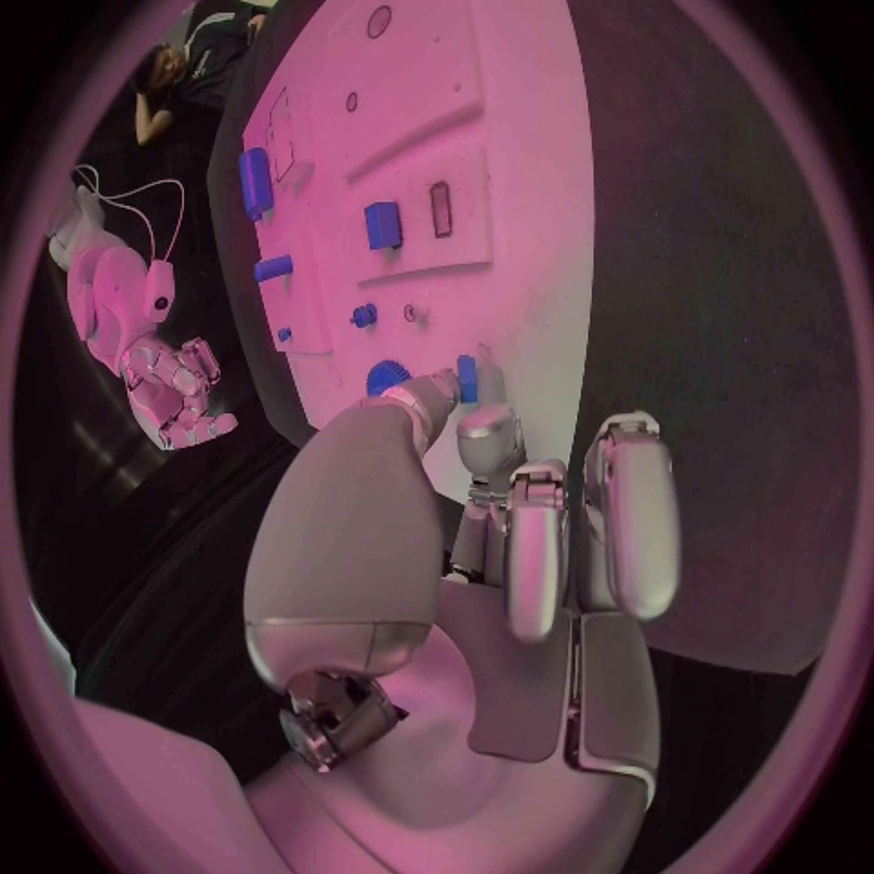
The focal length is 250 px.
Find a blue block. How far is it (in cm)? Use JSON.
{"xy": [383, 219], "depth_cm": 12.0}
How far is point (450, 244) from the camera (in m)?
0.12
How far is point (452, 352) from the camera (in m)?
0.16
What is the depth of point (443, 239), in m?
0.12
